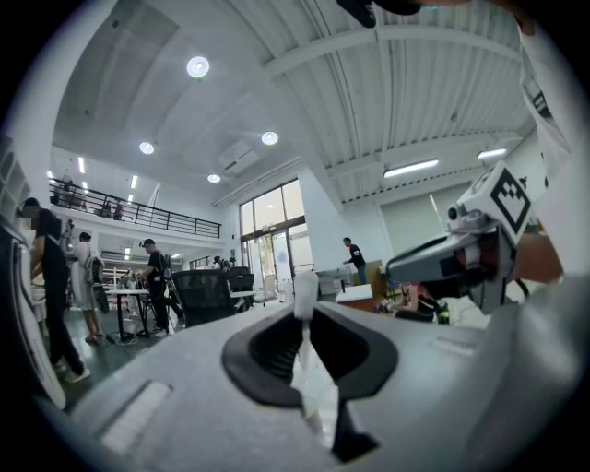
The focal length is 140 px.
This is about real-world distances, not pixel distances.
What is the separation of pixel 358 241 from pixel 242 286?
3.371m

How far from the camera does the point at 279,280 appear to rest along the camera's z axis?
5010 millimetres

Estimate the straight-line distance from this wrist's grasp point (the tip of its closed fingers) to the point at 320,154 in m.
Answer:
2.566

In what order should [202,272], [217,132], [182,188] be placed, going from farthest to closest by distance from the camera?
[182,188], [217,132], [202,272]

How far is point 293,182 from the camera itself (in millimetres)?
5586

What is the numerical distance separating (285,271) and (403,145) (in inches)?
195.25

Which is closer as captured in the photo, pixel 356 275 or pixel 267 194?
pixel 356 275

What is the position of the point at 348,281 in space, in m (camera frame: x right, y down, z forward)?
(1.377, 1.399, 3.762)

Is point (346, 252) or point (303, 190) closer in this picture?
point (346, 252)

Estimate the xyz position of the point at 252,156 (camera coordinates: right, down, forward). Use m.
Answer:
(-1.835, -2.950, 4.776)

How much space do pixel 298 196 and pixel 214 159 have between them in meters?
3.772

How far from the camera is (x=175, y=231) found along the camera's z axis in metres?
4.260

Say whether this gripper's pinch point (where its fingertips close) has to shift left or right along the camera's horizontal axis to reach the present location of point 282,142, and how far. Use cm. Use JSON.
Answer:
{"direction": "left", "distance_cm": 63.2}

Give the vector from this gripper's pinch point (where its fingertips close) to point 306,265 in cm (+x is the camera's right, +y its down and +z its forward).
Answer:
(21.4, 107.7, 458.1)

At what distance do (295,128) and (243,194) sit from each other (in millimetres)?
5351

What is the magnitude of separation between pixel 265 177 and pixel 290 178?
1.031 m

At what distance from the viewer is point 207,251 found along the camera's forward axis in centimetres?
594.9

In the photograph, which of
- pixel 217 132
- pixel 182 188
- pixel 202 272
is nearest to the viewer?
pixel 202 272

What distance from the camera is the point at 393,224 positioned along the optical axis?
12.354 feet

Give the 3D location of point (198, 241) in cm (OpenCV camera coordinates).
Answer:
(-427.6, 37.5, 510.4)

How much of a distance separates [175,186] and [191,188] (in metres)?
0.713

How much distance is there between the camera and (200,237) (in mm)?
5196

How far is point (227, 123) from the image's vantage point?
3.403 metres

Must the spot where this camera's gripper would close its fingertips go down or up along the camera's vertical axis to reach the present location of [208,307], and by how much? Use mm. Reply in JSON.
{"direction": "down", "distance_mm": 574}

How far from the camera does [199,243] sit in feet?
16.828

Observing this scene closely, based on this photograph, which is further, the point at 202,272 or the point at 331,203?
the point at 331,203

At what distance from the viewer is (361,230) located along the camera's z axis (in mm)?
4059
